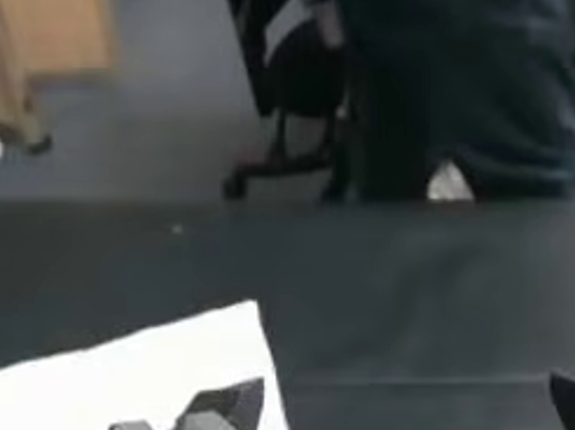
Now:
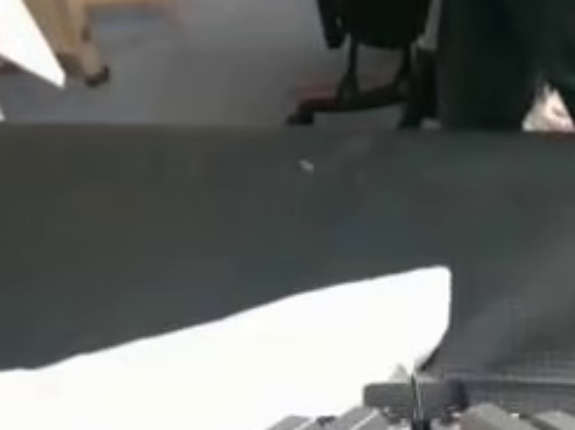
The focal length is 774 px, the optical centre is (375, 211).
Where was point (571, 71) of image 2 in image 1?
[463, 143]
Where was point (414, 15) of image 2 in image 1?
[335, 88]
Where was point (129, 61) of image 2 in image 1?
[72, 129]
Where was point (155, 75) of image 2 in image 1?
[95, 144]
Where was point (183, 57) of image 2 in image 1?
[123, 125]
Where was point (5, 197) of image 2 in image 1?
out of view
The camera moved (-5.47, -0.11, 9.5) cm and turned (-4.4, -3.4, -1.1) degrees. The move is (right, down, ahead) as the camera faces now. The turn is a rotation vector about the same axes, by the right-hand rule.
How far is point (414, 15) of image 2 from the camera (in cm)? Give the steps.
Match in image 1: (335, 88)
Lens distortion: small
With the camera's turn undone = (335, 88) rotated by (4.4, 3.4, 1.1) degrees = (384, 26)
Parallax in x = 384 − 414 = -30 px
Pixels from centre = 384 − 375 = 9 px
Depth = (focal length × move right − pixels from centre × move ahead) ÷ parallax = (774 × (-5.47) − 9 × 9.5) ÷ (-30) = (-4233.78 − 85.5) ÷ (-30) = -4319.28 ÷ (-30) = 144.0 cm
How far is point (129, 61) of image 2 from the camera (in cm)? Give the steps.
Match in image 1: (72, 129)
Lens distortion: small
With the camera's turn undone = (72, 129) rotated by (4.4, 3.4, 1.1) degrees = (123, 65)
Parallax in x = 123 − 129 = -6 px, too small to triangulate
Depth ≈ 213.4 cm
